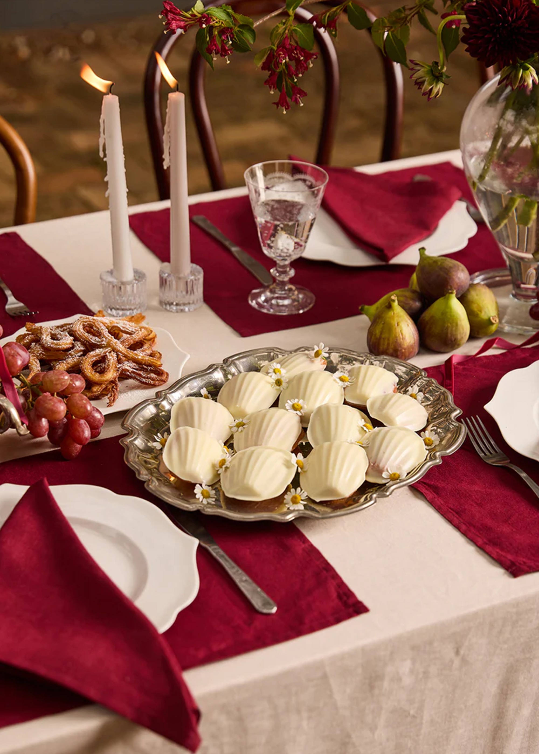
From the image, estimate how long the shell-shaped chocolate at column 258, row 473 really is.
That's around 6 cm.
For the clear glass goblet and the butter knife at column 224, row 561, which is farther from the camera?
The farther one is the clear glass goblet.
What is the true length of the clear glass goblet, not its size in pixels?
Looks like 16 cm.
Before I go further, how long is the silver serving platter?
around 29 cm
